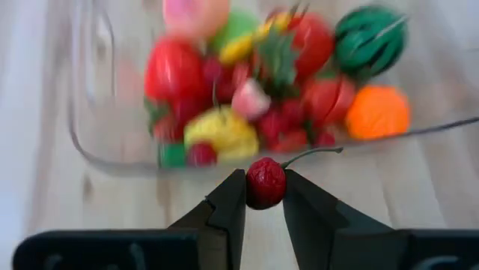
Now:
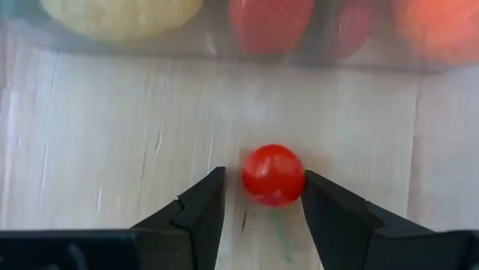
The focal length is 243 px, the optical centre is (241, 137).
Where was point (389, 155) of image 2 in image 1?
[370, 202]
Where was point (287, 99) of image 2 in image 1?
hidden
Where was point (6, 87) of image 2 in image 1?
[175, 204]
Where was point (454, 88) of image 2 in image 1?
[394, 158]
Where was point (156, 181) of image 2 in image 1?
[251, 239]
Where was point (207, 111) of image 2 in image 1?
hidden
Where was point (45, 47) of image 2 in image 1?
[189, 182]
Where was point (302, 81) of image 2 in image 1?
[312, 172]
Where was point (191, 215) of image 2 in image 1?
on the gripper
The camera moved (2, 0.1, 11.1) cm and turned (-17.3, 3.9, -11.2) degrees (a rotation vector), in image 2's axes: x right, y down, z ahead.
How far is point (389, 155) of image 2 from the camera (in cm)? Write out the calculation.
Same point in image 1: (370, 202)
Lens distortion: small
Corrected for the turn = (370, 202) rotated by (17.3, -3.9, 11.2) degrees = (337, 147)
Disparity in x = 337 - 389 = -52 px
Pixels from centre = 337 - 241 = 96 px
Depth = (focal length · move right - pixels from centre · move ahead) / disparity = (243 · 2 - 96 · 11.1) / (-52) = (486 - 1065.6) / (-52) = -579.6 / (-52) = 11.1 cm
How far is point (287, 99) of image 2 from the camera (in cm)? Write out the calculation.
Same point in image 1: hidden, so can't triangulate
Depth ≈ 10.9 cm
